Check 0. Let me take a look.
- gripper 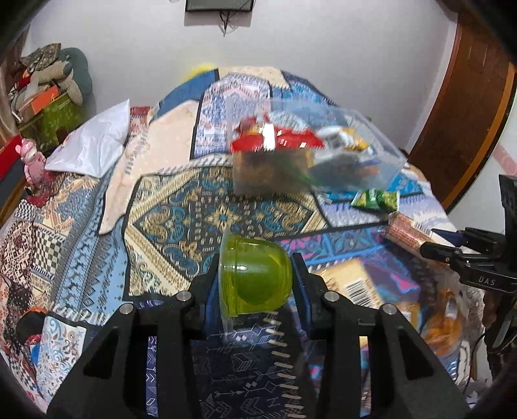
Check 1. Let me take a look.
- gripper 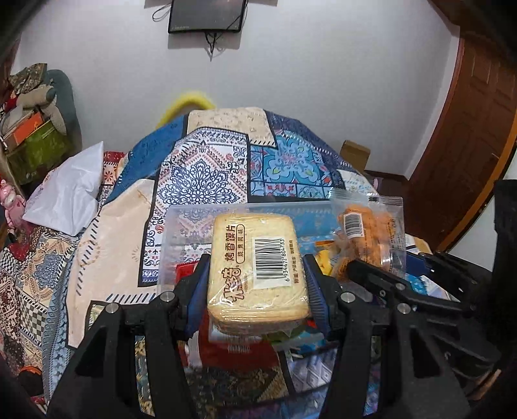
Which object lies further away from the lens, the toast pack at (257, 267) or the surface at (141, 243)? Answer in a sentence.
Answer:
The surface at (141, 243) is further away.
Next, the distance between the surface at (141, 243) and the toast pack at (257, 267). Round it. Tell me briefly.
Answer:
About 22 cm, straight-line.
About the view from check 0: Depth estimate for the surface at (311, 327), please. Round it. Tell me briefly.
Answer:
About 6 cm from the camera.
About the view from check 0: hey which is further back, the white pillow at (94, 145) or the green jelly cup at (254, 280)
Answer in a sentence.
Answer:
The white pillow sits farther back.
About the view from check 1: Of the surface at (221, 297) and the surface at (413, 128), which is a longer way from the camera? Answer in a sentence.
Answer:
The surface at (413, 128) is further away.
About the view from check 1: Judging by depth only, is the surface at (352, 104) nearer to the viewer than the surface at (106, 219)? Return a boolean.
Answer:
False
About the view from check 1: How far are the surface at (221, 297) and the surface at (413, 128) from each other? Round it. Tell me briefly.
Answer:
208 cm
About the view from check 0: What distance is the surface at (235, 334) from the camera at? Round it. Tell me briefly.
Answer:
Roughly 13 cm from the viewpoint.
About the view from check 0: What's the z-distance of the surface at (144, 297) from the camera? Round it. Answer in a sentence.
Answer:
The camera is 14 cm from the surface at (144, 297).
